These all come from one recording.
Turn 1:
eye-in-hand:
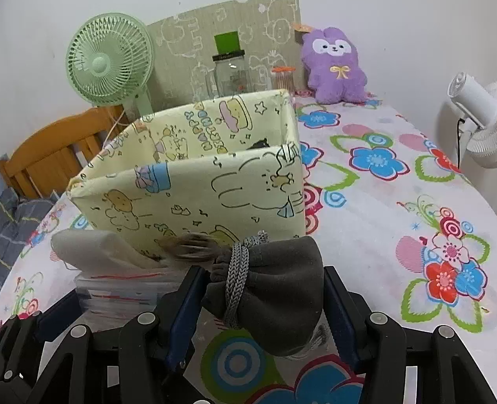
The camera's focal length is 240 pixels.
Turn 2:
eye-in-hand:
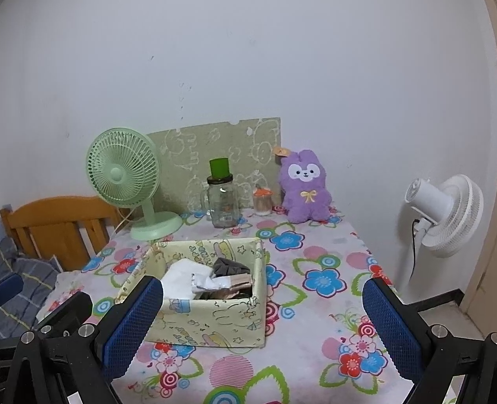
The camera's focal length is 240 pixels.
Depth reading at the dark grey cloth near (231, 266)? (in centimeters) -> 37.4
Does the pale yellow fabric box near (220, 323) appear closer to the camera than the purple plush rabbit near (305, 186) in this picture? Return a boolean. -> true
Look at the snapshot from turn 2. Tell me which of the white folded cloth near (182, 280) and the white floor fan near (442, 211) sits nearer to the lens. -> white folded cloth
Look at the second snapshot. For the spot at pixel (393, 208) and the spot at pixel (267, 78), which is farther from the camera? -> spot at pixel (393, 208)
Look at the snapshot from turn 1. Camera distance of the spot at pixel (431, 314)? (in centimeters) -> 12.3
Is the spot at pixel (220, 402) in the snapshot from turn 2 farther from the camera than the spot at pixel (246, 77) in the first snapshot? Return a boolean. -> false
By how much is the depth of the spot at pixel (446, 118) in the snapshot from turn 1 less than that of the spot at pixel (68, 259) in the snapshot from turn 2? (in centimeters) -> 31.0
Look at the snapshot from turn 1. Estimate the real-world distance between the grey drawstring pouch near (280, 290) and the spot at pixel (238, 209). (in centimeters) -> 7.9
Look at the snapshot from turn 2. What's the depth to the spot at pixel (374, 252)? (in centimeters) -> 84.9
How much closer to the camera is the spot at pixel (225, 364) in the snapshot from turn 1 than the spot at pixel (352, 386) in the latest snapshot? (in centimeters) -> 7.3
